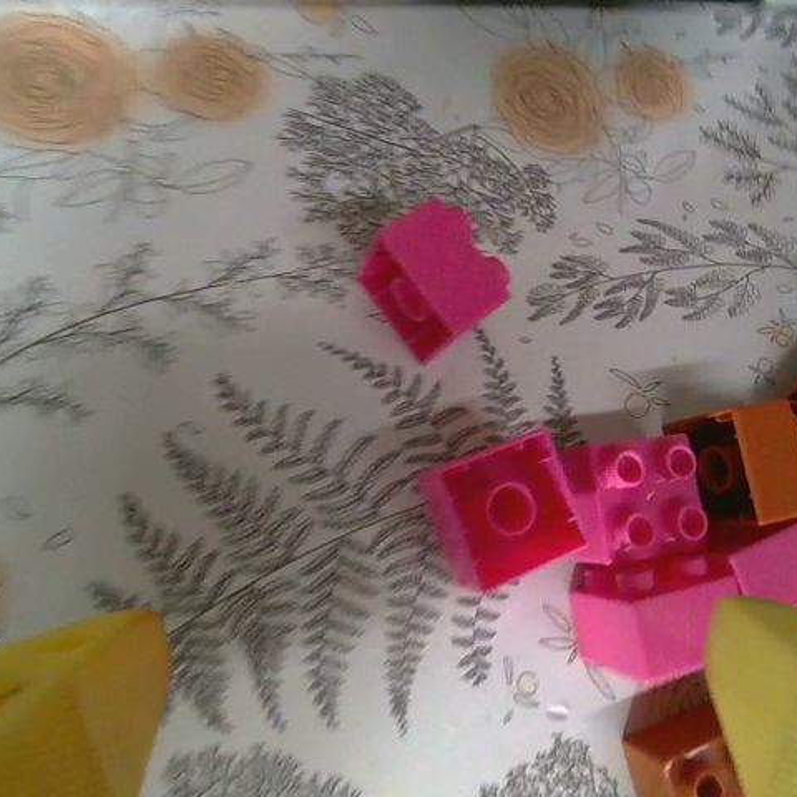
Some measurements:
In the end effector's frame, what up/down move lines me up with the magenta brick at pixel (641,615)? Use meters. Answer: 0.041 meters down
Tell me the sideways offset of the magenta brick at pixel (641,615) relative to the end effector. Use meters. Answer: 0.050 meters to the right
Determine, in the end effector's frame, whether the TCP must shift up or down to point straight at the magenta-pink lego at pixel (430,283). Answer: up
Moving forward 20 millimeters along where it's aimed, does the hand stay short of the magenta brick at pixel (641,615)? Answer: yes
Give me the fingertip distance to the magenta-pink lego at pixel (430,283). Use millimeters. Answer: 87 millimeters
